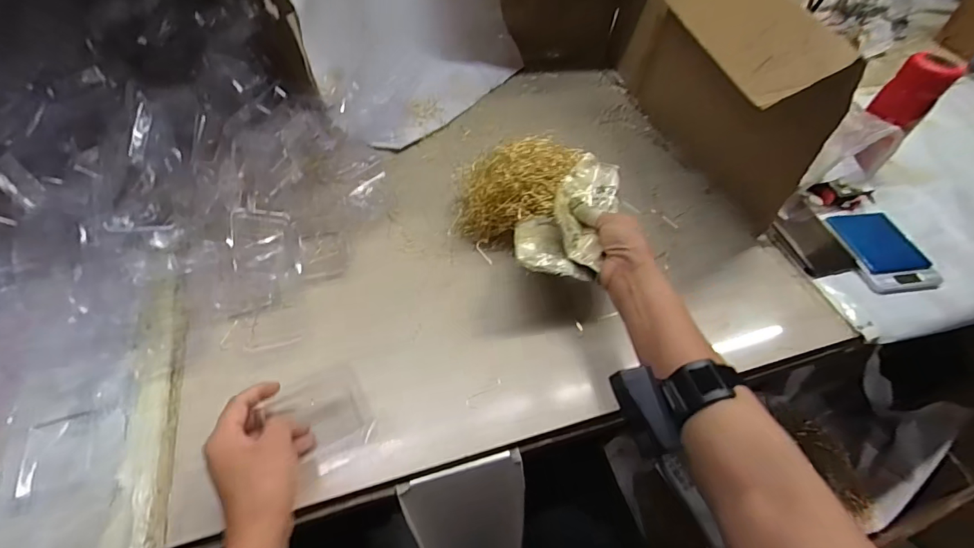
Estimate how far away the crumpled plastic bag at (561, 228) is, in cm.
51.5
